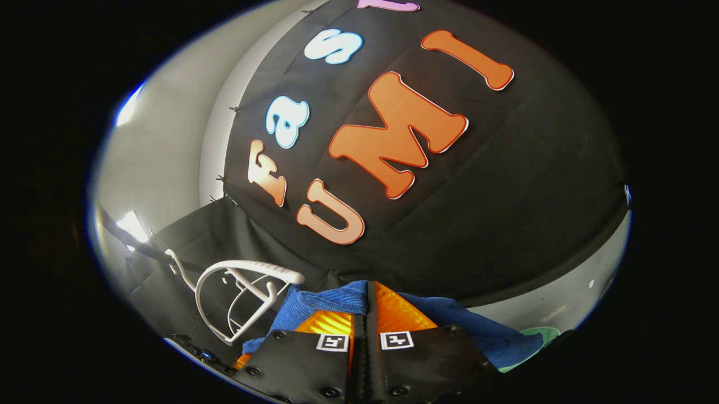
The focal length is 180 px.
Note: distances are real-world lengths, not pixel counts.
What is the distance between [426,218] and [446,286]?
512mm

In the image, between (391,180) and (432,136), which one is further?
(391,180)

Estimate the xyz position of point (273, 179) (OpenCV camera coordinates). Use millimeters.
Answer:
(-414, -147, 780)

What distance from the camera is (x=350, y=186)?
64.1 cm

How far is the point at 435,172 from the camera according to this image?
51.4 centimetres

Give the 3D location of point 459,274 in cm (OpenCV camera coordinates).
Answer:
(46.9, 36.9, 70.7)

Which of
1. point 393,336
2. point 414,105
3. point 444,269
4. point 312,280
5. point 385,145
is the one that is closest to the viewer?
point 393,336

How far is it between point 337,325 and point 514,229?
72.8 cm

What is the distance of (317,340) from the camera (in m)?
0.06

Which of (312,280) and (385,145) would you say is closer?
(385,145)

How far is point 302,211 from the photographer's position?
2.560ft

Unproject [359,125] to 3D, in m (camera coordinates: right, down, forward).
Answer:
(-0.004, -0.291, 0.522)

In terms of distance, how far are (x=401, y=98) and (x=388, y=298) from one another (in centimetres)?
54.6

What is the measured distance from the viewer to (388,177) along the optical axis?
57.4 cm

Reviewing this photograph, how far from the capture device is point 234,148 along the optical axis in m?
0.86

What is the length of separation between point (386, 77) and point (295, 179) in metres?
0.57

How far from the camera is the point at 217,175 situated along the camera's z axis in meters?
1.08

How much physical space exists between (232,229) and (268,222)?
0.38 meters

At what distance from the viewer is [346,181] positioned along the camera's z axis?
0.64 m

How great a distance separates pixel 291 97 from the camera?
56.9 centimetres

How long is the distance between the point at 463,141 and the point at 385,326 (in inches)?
21.22

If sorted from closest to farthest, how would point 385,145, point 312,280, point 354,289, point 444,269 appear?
1. point 354,289
2. point 385,145
3. point 444,269
4. point 312,280

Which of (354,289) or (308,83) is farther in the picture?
(308,83)
